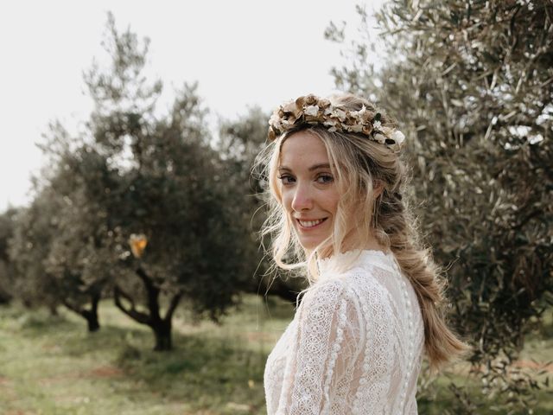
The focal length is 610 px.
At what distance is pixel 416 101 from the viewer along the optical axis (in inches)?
221

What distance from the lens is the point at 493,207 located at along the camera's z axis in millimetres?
4938

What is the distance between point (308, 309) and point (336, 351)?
0.18 m

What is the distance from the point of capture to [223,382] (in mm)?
13242

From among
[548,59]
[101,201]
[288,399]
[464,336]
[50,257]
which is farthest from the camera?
[50,257]

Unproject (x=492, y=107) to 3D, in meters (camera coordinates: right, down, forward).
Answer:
(1.72, -0.80, 4.88)

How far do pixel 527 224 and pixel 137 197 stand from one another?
958 centimetres

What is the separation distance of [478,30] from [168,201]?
380 inches

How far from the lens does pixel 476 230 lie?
194 inches

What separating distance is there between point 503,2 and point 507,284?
2.24 meters

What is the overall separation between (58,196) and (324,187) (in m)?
13.9

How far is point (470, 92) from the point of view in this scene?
4926mm

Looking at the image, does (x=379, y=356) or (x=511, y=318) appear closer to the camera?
(x=379, y=356)

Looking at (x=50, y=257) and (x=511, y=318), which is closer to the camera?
(x=511, y=318)

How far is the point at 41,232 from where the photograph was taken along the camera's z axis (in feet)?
70.9

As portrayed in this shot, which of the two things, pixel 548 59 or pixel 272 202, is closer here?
pixel 272 202

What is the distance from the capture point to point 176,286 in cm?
1393

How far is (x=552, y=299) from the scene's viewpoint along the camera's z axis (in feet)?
15.8

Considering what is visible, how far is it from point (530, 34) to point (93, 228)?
10821 mm

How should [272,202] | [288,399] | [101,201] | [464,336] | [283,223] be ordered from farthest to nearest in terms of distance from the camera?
[101,201]
[464,336]
[272,202]
[283,223]
[288,399]

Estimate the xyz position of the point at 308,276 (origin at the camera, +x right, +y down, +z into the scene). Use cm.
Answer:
(17, 36, 317)

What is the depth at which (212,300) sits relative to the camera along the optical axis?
47.6 feet

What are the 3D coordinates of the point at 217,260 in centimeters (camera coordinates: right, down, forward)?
(-136, 122, 1402)
